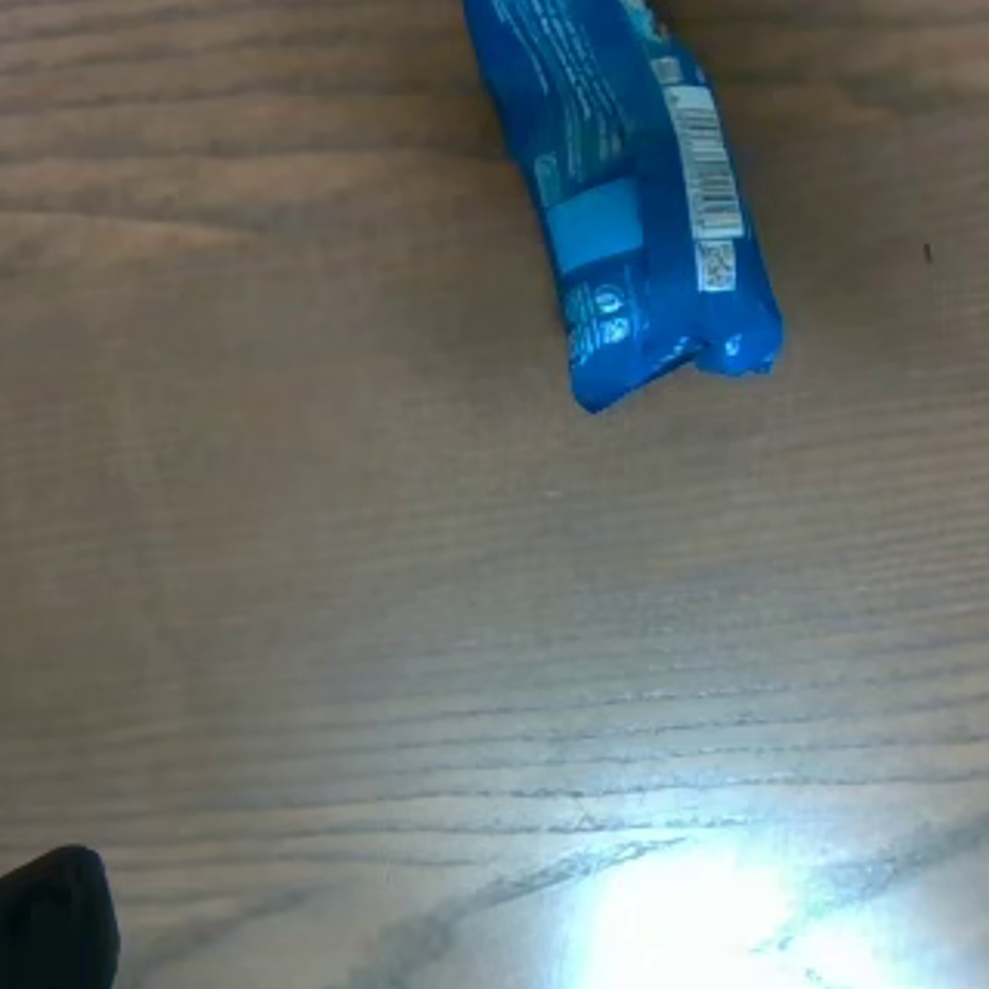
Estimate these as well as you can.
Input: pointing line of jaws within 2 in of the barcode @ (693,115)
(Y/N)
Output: N
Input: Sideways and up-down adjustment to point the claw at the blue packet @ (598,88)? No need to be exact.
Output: 0 in to the right, 3 in up
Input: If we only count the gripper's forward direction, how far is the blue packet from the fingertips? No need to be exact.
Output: 7 in
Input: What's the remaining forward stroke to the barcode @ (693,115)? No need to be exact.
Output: 7 in
